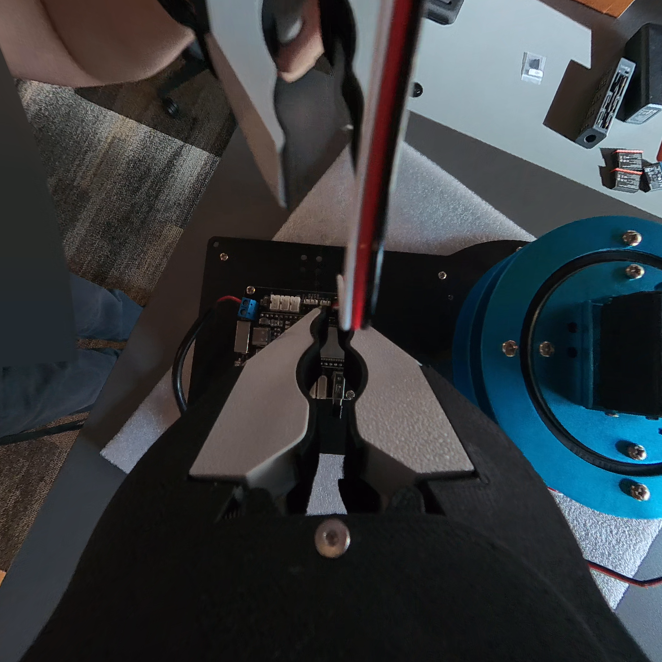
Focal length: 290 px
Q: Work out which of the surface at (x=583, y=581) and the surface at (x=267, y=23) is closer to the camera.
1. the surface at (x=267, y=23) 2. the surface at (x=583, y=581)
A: 2
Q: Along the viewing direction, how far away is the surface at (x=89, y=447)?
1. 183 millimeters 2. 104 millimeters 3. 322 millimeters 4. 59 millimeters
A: 1
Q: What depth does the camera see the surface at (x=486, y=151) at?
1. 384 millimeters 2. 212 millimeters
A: 2
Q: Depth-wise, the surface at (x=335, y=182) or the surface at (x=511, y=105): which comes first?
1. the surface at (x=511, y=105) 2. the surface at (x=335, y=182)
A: 2
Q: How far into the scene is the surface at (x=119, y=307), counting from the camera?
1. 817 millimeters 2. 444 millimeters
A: 1
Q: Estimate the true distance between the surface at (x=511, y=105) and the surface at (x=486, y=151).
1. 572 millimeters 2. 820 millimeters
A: 1
